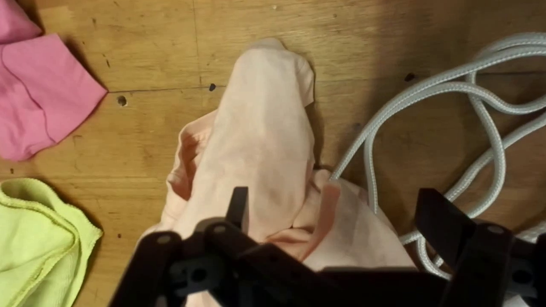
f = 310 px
1. depth from camera for the peach t-shirt at (x=260, y=140)
(Unit: cm)
20.6 cm
2. From the camera's viewpoint, is the surface at (x=24, y=32) closer in than the surface at (x=516, y=13)? Answer yes or no.
No
3. Q: distance between the peach t-shirt at (x=260, y=140) and the surface at (x=24, y=32) in cm?
24.3 cm
4. Next, the distance between the surface at (x=129, y=119) and the surface at (x=109, y=14). (Unit: cm)
8.9 cm
